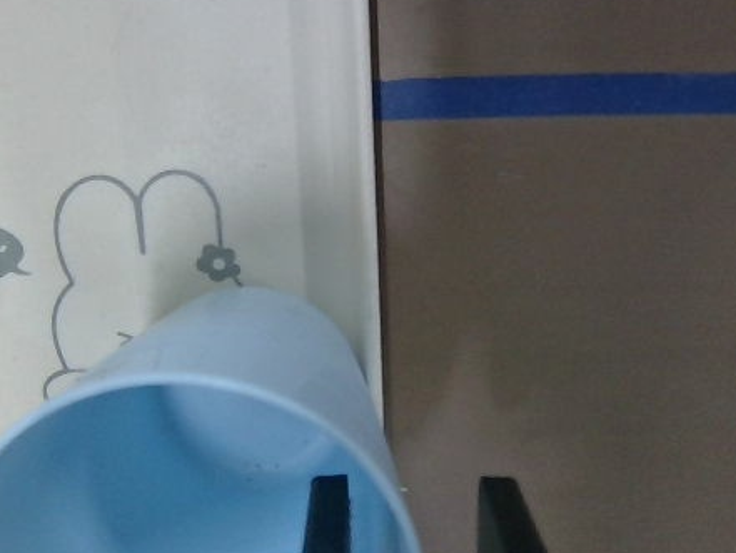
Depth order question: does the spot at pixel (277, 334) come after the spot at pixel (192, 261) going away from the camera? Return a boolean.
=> False
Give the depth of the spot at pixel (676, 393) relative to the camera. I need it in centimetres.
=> Approx. 21.0 centimetres.
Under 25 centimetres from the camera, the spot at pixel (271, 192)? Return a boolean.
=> True
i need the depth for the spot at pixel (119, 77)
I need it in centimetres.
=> Approx. 18.4 centimetres.
